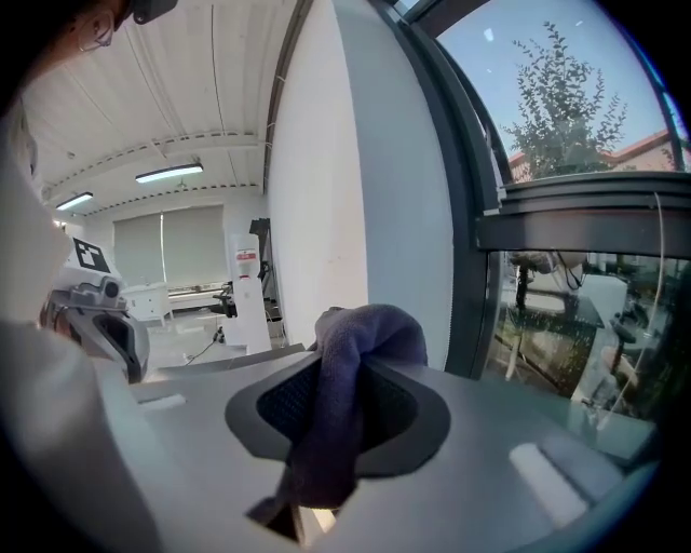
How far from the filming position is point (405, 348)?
3.98 inches

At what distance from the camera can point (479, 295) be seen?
0.337 m

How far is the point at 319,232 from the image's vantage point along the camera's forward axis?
1.282 ft

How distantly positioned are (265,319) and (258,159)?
2.700 metres

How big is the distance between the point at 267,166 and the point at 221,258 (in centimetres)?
248.3

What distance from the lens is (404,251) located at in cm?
24.0

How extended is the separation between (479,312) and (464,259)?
17.7cm

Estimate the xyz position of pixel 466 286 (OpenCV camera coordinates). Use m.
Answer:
(0.274, 0.030, 0.306)

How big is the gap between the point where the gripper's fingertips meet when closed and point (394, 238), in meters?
0.182

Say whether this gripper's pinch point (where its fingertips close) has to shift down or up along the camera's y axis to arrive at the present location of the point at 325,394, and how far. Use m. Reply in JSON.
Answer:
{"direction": "down", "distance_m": 0.021}

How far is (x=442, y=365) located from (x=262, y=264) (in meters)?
2.238

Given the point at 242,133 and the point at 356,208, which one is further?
the point at 242,133

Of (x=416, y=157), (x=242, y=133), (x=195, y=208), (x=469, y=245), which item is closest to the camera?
(x=416, y=157)

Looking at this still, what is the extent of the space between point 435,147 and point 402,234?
246 millimetres

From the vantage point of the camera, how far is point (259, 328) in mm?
1576

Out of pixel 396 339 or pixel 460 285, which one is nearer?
pixel 396 339

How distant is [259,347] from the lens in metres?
1.580

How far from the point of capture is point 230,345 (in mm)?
1695

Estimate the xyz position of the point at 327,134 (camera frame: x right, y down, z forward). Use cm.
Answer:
(-2.9, -29.4, 28.6)

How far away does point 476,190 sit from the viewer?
27.9 centimetres

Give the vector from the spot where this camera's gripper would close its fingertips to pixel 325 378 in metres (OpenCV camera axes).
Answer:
(-0.002, 0.009, -0.020)

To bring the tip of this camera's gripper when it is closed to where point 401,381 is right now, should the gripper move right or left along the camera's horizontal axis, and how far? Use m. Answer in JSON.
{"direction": "right", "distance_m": 0.035}

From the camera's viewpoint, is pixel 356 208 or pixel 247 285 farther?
pixel 247 285

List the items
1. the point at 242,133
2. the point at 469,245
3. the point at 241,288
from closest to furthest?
the point at 469,245 < the point at 241,288 < the point at 242,133

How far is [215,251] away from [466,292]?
15.531ft

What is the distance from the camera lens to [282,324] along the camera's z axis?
219.3 centimetres

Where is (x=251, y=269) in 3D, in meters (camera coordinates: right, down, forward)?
(-0.939, -0.036, 1.581)
